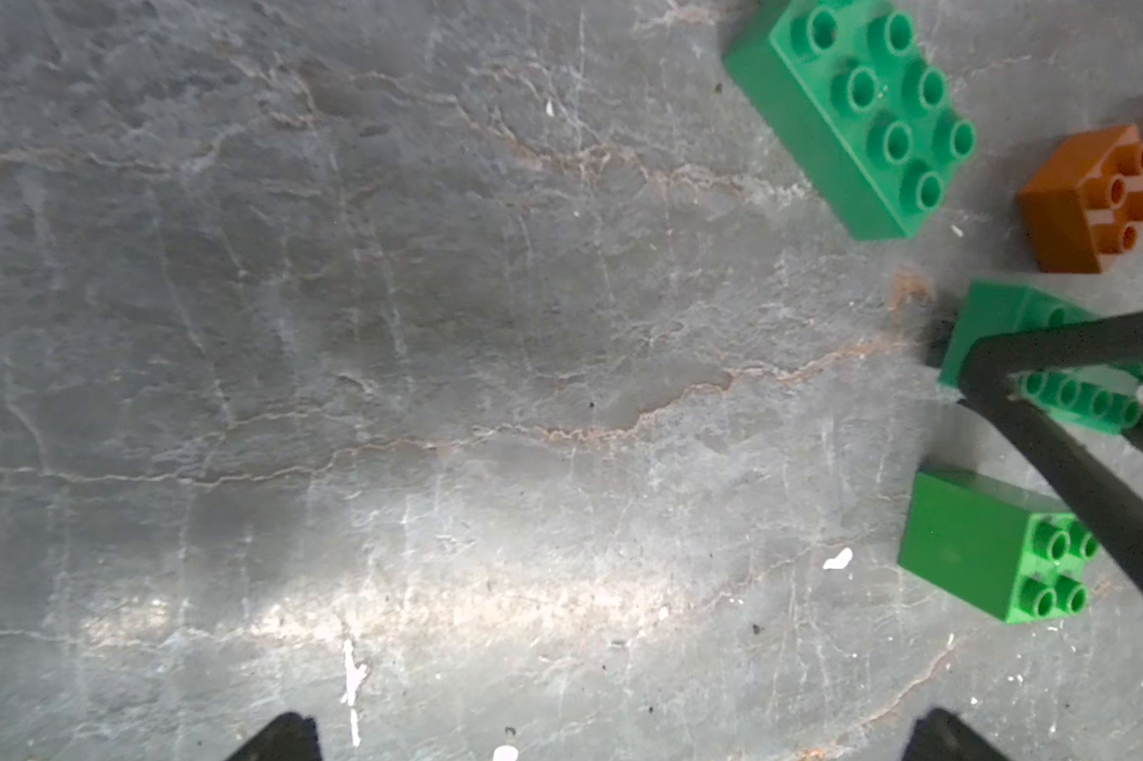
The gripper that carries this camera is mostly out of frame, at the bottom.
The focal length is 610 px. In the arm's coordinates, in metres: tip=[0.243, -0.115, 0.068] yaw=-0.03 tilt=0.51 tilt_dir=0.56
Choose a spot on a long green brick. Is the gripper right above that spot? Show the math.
Long green brick: pixel (829, 65)
Where the gripper would land: (502, 565)
Gap right in the picture ~ 0.075 m
Gap up in the picture ~ 0.110 m
Picture right, in the arm's axes = (cos(yaw), sin(yaw)) = (cos(-0.03), sin(-0.03)) = (1.000, -0.030)
Picture up, in the arm's axes = (-sin(yaw), cos(yaw)) = (0.030, 1.000)
Move = gap right * picture right + gap up * picture up = 0.075 * (1.000, -0.030) + 0.110 * (0.030, 1.000) = (0.078, 0.108) m
New position = tip + move = (0.243, -0.115) + (0.078, 0.108) = (0.321, -0.007) m
Distance to move = sqrt(0.078**2 + 0.108**2) = 0.133 m
Lined up (within 0.02 m)? 0.133 >= 0.02, so no
